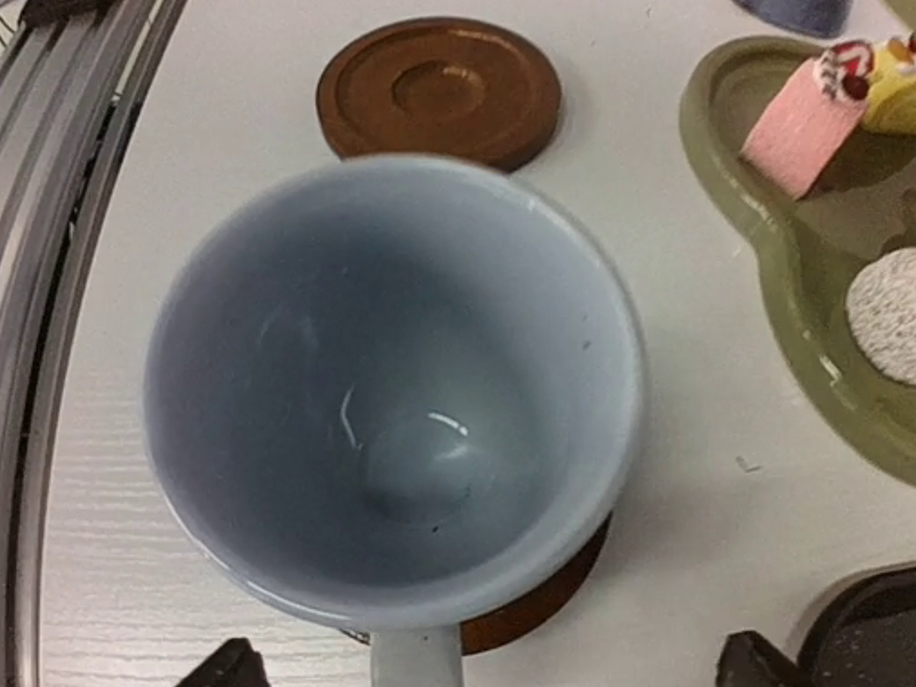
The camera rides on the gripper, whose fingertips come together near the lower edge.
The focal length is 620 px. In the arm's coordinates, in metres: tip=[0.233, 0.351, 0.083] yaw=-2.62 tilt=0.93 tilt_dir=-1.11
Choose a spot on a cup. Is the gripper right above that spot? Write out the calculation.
Cup: at (392, 396)
Going straight down, the gripper lands at: (473, 665)
Error right in the image ≈ -0.021 m
Error up in the image ≈ 0.066 m
Image right, in the arm's axes = (cos(yaw), sin(yaw)) = (cos(-2.62), sin(-2.62)) = (-0.867, -0.498)
Image up, in the arm's axes = (-sin(yaw), cos(yaw)) = (0.498, -0.867)
Move = error right × image right + error up × image up = -0.021 × (-0.867, -0.498) + 0.066 × (0.498, -0.867) = (0.051, -0.047) m
New position = tip + move = (0.233, 0.351) + (0.051, -0.047) = (0.284, 0.304) m
Length of the move = √(0.051² + (-0.047)²) = 0.069 m
Lined up (within 0.02 m)? 0.069 ≥ 0.02, so no
